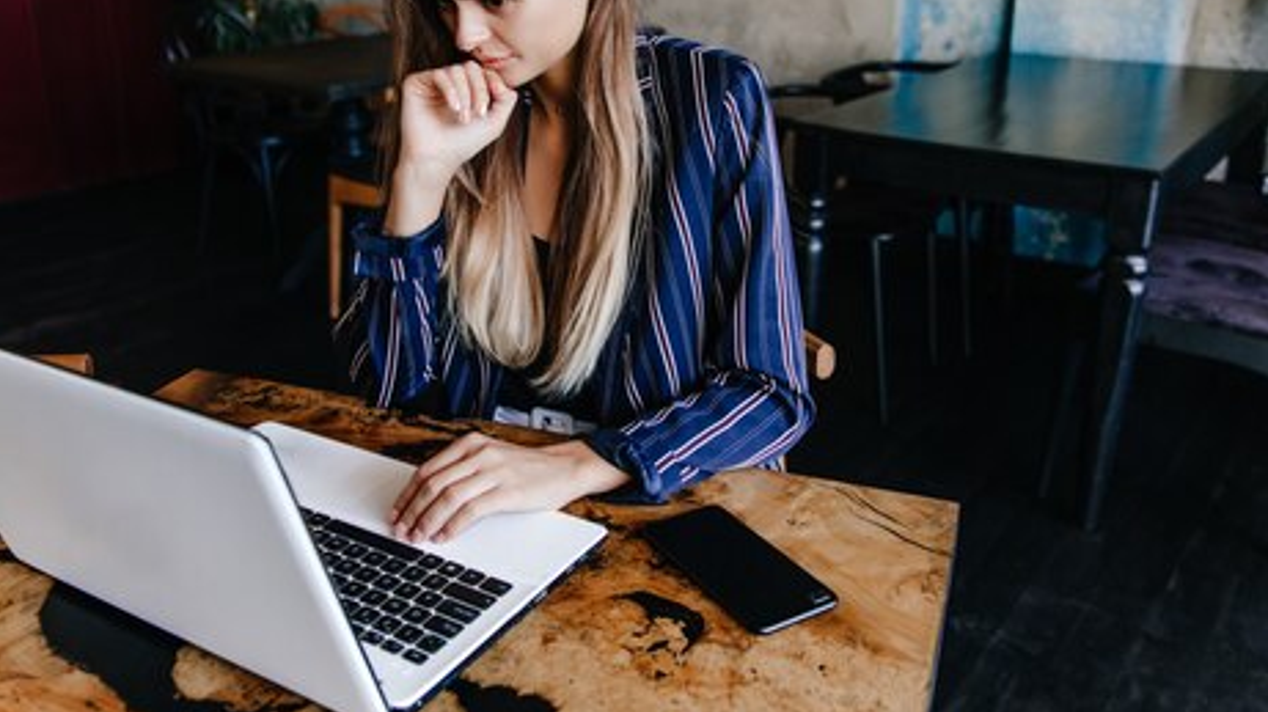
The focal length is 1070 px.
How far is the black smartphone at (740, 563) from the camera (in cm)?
83.4
